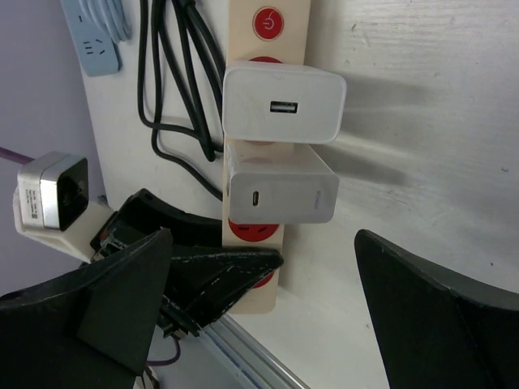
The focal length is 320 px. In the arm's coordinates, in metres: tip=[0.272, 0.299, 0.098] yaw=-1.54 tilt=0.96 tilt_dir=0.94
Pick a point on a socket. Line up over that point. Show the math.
Socket: at (92, 44)
Going straight down, the gripper lands at: (299, 223)
Error right in the picture ≈ -0.377 m
Error up in the picture ≈ 0.118 m
Picture right, in the arm's axes = (cos(yaw), sin(yaw)) = (cos(-1.54), sin(-1.54)) = (0.031, -1.000)
Picture up, in the arm's axes = (-sin(yaw), cos(yaw)) = (1.000, 0.031)
Move = error right × picture right + error up × picture up = -0.377 × (0.031, -1.000) + 0.118 × (1.000, 0.031) = (0.106, 0.381) m
New position = tip + move = (0.272, 0.299) + (0.106, 0.381) = (0.378, 0.680) m
Distance to move = √(0.106² + 0.381²) = 0.395 m
Already lined up (within 0.02 m)? 0.395 ≥ 0.02, so no
